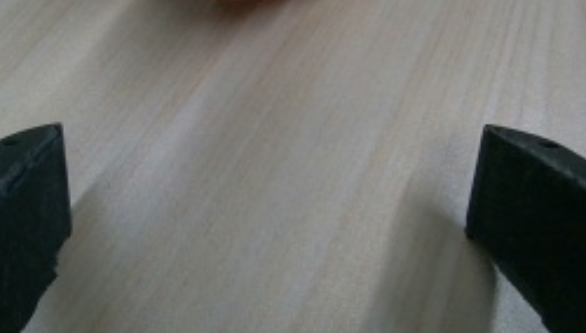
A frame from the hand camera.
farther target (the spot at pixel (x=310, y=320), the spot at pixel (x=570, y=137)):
The spot at pixel (x=570, y=137)
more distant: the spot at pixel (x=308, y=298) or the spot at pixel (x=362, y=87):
The spot at pixel (x=362, y=87)
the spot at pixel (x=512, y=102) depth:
12.5 centimeters
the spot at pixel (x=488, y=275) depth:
10.8 centimeters
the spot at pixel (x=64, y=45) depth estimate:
11.5 centimeters
